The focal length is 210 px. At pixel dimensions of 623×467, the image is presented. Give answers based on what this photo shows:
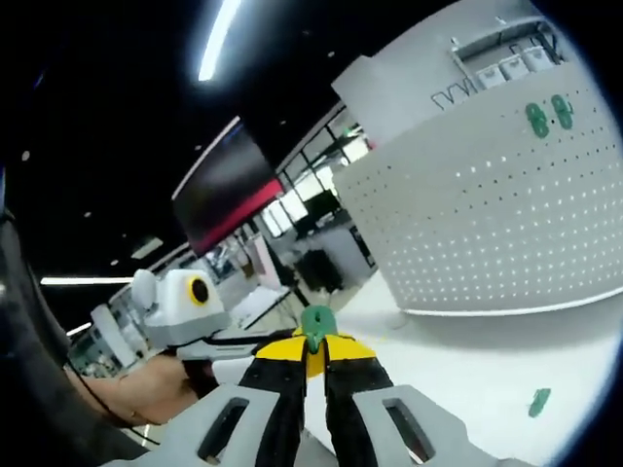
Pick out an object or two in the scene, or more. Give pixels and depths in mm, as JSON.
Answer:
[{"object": "hook", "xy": [316, 324], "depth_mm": 124}]

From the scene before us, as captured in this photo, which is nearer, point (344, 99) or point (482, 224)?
point (482, 224)

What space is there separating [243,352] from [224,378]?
2.5 centimetres

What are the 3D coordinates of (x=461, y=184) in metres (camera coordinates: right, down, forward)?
(0.209, -0.081, 0.233)

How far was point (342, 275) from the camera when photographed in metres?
2.889

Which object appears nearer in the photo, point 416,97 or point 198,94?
point 198,94

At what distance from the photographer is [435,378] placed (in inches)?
9.78

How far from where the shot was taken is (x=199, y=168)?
2.348 ft

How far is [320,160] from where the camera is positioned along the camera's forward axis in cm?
438.9

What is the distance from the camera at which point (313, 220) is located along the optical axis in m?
3.070

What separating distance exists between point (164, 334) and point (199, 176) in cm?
78.7

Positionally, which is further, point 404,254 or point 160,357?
point 404,254

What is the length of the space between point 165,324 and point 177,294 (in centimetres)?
2.8

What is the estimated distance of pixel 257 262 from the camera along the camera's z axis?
3.071 feet

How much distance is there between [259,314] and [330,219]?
2447 millimetres

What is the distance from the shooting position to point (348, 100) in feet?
8.039

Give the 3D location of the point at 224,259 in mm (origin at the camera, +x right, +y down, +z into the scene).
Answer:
(-2163, 444, 4563)

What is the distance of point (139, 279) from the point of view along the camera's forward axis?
5.05 inches
